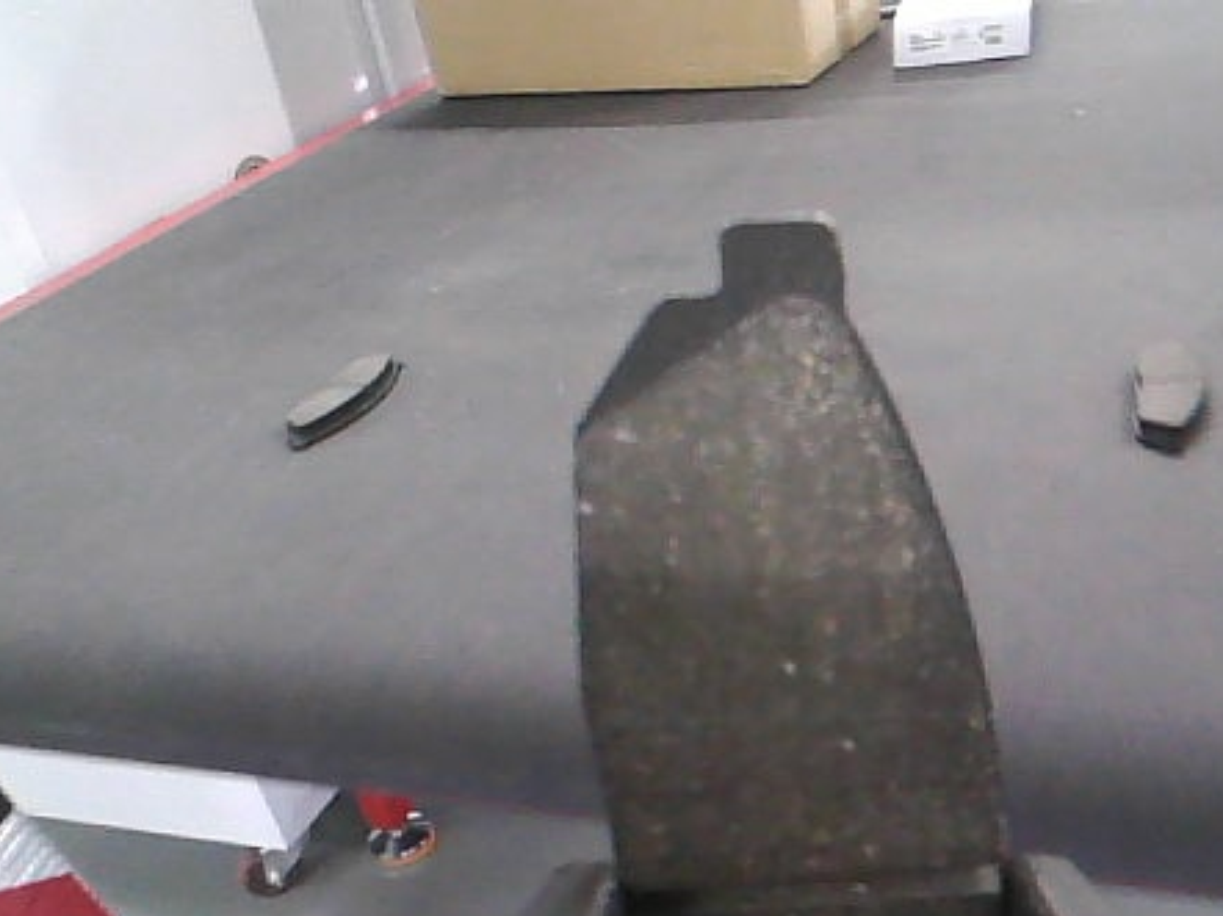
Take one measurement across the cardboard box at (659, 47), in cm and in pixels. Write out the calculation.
True size: about 47.7 cm
Endpoints: (427, 47), (853, 47)
Size in pixels = 853 - 427 = 426 px
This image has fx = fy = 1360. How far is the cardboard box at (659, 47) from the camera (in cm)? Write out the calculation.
Depth = focal length * true size / size in pixels = 1360 * 47.7 / 426 = 152.3 cm
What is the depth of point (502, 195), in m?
1.234
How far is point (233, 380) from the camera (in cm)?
93.7
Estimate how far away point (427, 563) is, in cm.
70.1
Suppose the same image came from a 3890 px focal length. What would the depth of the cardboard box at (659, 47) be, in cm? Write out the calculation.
Depth = focal length * true size / size in pixels = 3890 * 47.7 / 426 = 435.6 cm
